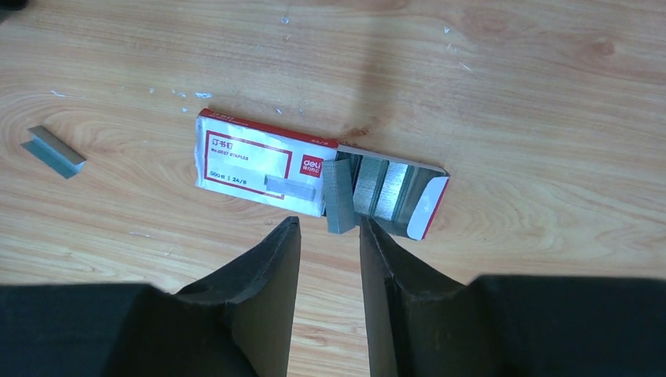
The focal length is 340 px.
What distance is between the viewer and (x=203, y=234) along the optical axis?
202 mm

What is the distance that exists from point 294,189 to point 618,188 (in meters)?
0.157

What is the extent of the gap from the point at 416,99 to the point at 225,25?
0.304ft

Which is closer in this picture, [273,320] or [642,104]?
[273,320]

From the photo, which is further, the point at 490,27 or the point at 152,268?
the point at 152,268

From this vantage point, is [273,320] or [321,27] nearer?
[273,320]

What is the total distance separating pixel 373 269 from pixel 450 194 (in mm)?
95

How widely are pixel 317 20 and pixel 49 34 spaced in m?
0.130

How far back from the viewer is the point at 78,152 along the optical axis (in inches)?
7.37

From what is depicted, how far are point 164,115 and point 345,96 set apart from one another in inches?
3.68

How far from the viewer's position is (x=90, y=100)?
0.173 meters

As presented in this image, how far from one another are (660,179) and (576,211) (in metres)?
0.037

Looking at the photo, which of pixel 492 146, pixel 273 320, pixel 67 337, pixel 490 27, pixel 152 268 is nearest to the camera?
pixel 67 337

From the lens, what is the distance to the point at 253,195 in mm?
172

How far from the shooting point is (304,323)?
0.738 ft

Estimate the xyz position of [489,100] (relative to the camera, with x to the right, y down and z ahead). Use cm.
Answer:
(7.2, -3.9, 15.1)

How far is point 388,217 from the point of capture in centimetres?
17.5

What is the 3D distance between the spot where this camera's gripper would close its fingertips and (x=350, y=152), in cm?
3.9

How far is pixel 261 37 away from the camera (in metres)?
0.150

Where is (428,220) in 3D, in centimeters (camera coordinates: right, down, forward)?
(5.0, 1.7, 16.9)

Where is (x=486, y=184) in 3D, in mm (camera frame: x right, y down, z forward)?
(79, -1, 168)

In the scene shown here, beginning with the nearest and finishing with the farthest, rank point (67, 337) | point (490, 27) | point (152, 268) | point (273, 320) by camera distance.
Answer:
1. point (67, 337)
2. point (273, 320)
3. point (490, 27)
4. point (152, 268)

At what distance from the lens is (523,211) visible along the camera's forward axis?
17.2 centimetres

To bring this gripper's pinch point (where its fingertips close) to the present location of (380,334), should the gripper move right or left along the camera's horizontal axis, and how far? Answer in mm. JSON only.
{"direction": "right", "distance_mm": 18}

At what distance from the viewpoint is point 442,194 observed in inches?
6.40

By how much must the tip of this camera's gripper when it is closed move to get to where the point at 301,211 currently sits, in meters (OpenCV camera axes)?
(-0.008, -0.005, 0.024)

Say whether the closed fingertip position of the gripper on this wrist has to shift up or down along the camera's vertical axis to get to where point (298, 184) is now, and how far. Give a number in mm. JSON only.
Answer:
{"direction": "up", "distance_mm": 19}
